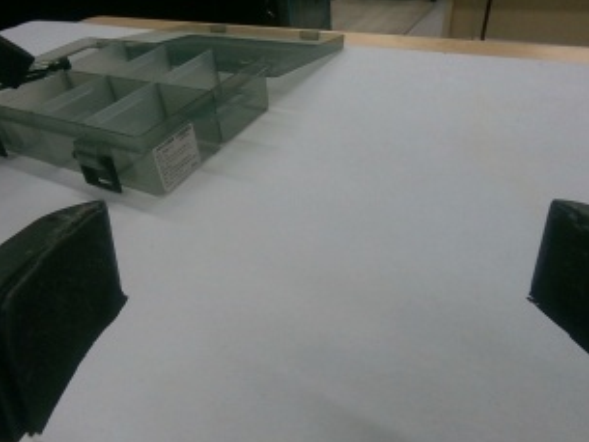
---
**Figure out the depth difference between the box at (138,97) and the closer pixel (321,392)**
Around 12.3 cm

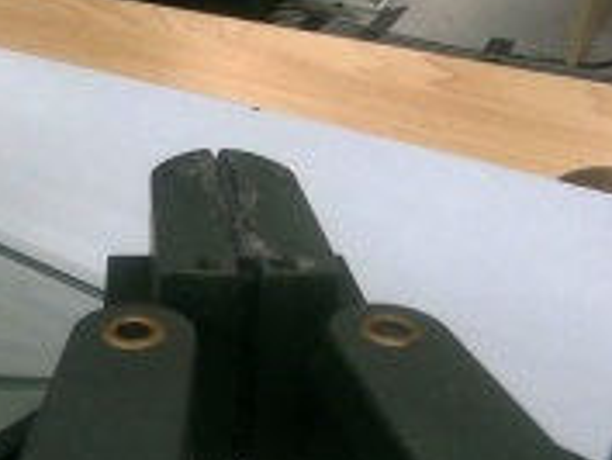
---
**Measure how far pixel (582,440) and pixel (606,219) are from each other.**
Around 9.6 cm

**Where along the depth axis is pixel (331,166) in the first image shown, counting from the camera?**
Around 26.1 cm

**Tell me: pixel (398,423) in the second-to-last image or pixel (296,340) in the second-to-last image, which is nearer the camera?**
Pixel (398,423) in the second-to-last image

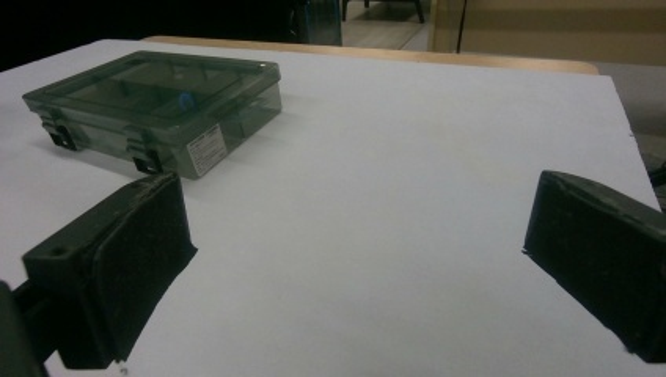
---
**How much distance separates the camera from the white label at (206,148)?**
Around 26.8 cm

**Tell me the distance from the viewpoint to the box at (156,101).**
Around 30.0 cm

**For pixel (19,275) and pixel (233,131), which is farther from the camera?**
Pixel (233,131)

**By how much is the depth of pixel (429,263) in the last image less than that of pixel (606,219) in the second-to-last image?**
11.2 cm

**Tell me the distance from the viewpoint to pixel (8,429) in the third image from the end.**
Around 6.1 cm

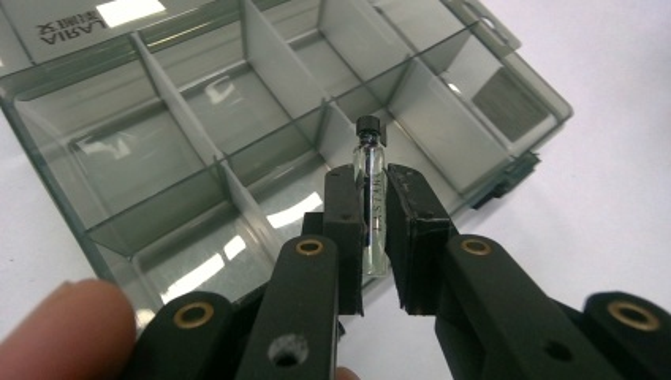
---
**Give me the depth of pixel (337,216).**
Around 8.1 cm

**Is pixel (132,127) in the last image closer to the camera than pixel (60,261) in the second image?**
Yes

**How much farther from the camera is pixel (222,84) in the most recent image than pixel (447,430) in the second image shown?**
11.3 cm

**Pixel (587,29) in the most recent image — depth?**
Around 25.4 cm

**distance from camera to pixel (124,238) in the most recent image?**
Around 12.2 cm

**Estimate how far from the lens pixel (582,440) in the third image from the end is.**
Around 23.6 cm

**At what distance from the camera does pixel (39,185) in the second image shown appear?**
Around 32.5 cm

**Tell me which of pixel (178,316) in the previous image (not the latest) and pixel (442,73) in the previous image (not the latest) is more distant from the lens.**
Pixel (442,73) in the previous image (not the latest)

